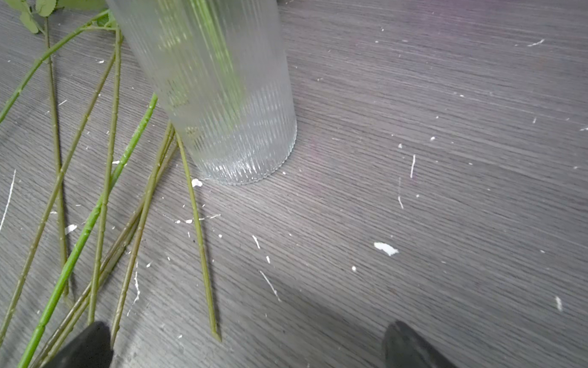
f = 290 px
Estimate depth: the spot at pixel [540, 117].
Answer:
Roughly 8.5 inches
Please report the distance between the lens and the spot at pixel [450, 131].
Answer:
Roughly 8.5 inches
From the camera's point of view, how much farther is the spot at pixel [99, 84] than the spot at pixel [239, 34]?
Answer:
Roughly 4.1 inches
